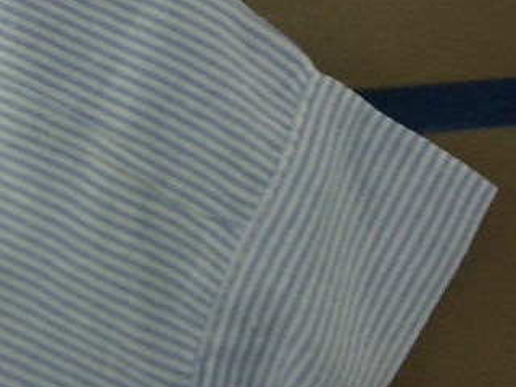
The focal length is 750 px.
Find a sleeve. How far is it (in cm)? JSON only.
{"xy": [355, 245], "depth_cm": 15.2}
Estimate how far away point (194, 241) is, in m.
0.154
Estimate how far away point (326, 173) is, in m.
0.153
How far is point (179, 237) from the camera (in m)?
0.154
